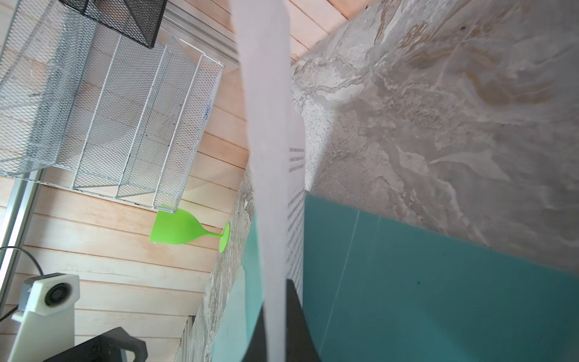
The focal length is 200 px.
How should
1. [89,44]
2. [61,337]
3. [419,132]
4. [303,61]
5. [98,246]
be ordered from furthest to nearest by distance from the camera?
[98,246] → [89,44] → [303,61] → [61,337] → [419,132]

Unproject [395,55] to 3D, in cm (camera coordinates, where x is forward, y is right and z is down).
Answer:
(18.7, 11.2, -10.7)

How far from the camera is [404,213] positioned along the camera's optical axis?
0.138 metres

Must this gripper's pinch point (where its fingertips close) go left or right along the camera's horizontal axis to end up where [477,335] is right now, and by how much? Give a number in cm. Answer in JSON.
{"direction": "right", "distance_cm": 9.3}

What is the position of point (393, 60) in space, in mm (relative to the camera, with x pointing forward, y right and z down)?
(186, 110, -101)

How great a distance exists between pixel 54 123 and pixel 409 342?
0.641 meters

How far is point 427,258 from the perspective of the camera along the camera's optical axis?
118mm

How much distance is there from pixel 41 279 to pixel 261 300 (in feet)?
0.789

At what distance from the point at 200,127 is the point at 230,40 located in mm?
235

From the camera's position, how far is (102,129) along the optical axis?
38.3 centimetres

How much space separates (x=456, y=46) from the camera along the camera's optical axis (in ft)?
0.458

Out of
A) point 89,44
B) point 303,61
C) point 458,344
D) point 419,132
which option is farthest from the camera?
point 89,44

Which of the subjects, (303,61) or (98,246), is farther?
(98,246)

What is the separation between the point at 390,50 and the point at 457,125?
110 millimetres

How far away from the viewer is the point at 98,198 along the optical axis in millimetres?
506

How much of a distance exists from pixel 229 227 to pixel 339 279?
15.22 inches

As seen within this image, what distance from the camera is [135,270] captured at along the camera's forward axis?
1.841ft

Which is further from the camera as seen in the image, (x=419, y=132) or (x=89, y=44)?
(x=89, y=44)

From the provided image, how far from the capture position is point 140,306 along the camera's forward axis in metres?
0.580

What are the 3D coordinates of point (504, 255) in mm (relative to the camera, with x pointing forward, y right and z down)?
(92, 104, 33)

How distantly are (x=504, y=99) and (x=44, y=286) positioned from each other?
1.321 feet

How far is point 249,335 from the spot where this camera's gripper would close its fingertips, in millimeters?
232

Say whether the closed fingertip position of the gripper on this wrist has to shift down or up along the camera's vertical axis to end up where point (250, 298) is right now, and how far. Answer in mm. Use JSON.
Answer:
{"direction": "down", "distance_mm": 117}

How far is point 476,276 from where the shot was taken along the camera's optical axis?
98mm

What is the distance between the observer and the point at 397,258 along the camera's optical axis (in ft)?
0.434

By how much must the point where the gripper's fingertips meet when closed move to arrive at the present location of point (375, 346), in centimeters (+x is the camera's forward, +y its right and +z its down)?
(3.4, 6.5, 5.0)

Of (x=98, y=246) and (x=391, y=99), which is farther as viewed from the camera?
(x=98, y=246)
